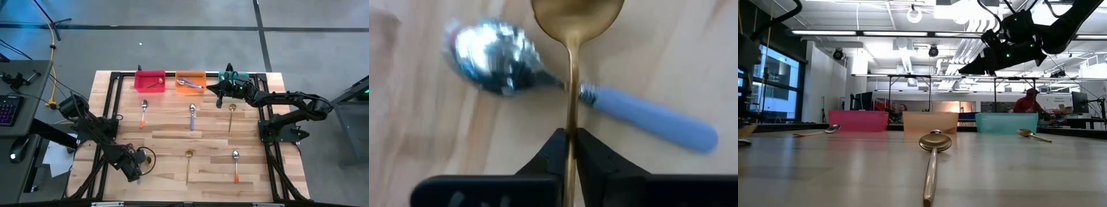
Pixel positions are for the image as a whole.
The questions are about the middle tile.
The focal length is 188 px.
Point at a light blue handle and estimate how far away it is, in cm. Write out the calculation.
Pixel: (646, 115)
Endpoints: (652, 132), (661, 107)
Size in the image = √((661 - 652)² + (132 - 107)²) = 27 px
Real size ≈ 1.6 cm
Depth = focal length · real size / size in the image = 188 · 1.6 / 27 = 11.1 cm
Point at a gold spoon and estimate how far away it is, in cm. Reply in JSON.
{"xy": [572, 34], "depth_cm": 8.7}
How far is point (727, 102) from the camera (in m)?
0.112
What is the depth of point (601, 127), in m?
0.110
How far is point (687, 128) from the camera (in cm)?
11.1
